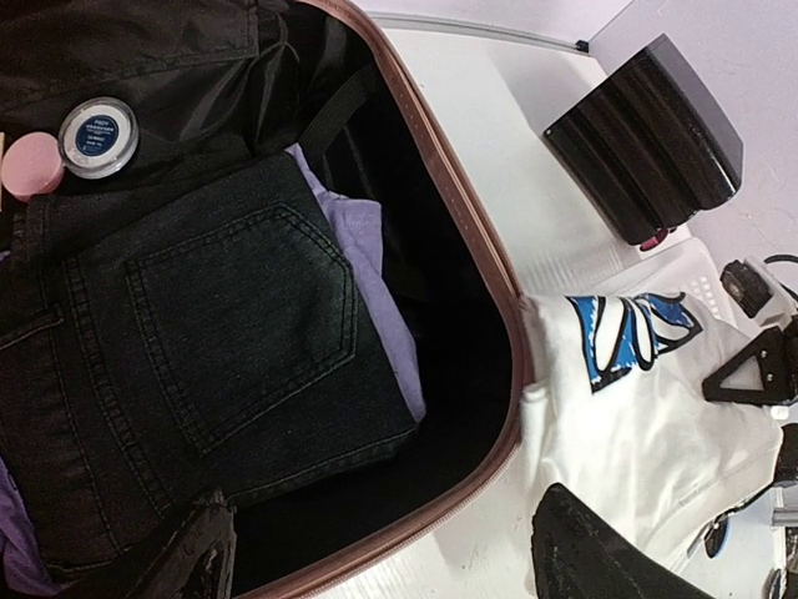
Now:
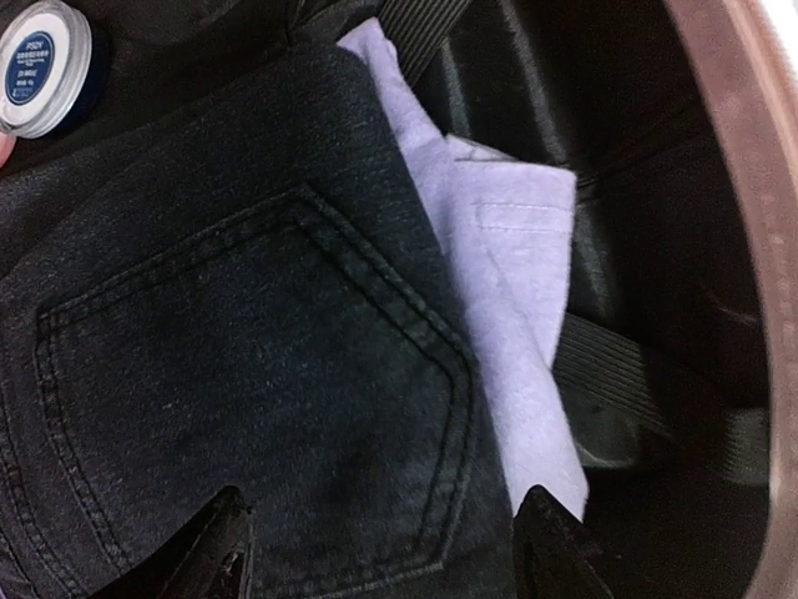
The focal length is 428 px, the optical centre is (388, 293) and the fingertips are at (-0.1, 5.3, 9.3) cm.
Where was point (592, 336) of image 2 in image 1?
[396, 266]
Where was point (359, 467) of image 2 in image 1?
[311, 307]
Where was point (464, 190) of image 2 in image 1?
[338, 209]
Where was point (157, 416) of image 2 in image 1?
[210, 301]
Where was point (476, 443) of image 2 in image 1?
[357, 294]
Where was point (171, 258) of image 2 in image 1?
[218, 232]
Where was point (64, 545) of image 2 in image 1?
[131, 399]
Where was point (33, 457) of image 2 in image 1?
[117, 339]
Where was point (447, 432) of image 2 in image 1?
[345, 287]
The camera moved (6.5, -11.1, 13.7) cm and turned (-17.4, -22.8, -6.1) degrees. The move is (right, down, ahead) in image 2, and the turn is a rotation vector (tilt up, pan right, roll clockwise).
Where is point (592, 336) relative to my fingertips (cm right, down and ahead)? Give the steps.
Match in image 1: (396, 266)
Lens distortion: significant, but it mostly cancels in the depth
Without the rotation = (396, 266) rotated by (17.4, 22.8, 6.1) degrees = (597, 129)
Disparity in y = 129 - 336 = -207 px
Pixels from centre = 129 - 293 = -164 px
Depth = (focal length * move down - pixels from centre * move ahead) / disparity = (428 * (-11.1) - (-164) * 13.7) / (-207) = (-4750.8 - (-2246.8)) / (-207) = -2504 / (-207) = 12.1 cm
Right of the camera ~ 6.3 cm
Down from the camera ~ 1.3 cm
Offset = (right, down, depth) - fingertips = (6.3, 1.3, 12.1) - (-0.1, 5.3, 9.3) = (6.4, -4.0, 2.8) cm
If I closed now, would that point be between the fingertips? no
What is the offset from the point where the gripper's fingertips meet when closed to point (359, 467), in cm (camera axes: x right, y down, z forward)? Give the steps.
Match in image 1: (311, 307)
Lens distortion: small
Without the rotation = (311, 307) rotated by (17.4, 22.8, 6.1) degrees = (491, 173)
Disparity in y = 173 - 467 = -294 px
Pixels from centre = 173 - 293 = -120 px
Depth = (focal length * move down - pixels from centre * move ahead) / disparity = (428 * (-11.1) - (-120) * 13.7) / (-294) = (-4750.8 - (-1644)) / (-294) = -3106.8 / (-294) = 10.6 cm
Right of the camera ~ -0.8 cm
Down from the camera ~ 4.6 cm
Offset = (right, down, depth) - fingertips = (-0.8, 4.6, 10.6) - (-0.1, 5.3, 9.3) = (-0.7, -0.7, 1.3) cm
If I closed now, would that point be between the fingertips? maybe
